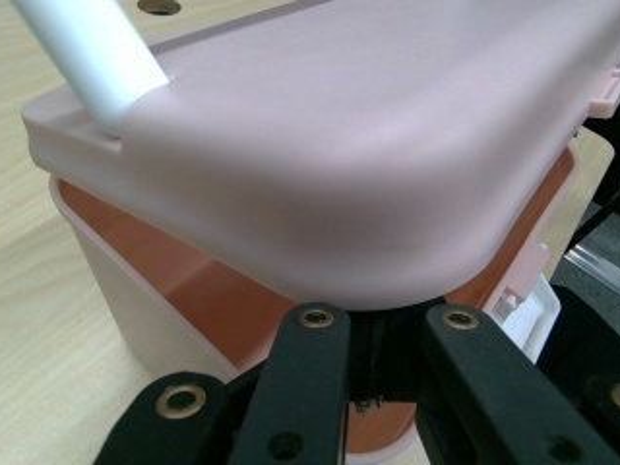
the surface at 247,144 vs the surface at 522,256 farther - The surface at 522,256
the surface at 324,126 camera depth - 79 mm
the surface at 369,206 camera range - 75 mm
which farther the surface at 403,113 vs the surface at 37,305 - The surface at 37,305
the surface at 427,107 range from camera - 83 mm
